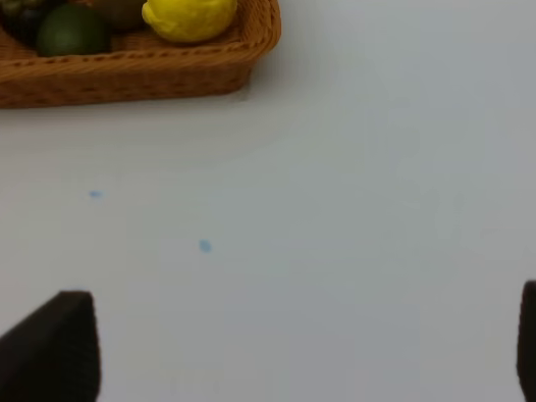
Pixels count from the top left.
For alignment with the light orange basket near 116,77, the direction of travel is left.
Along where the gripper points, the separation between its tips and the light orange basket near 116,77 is 39cm.
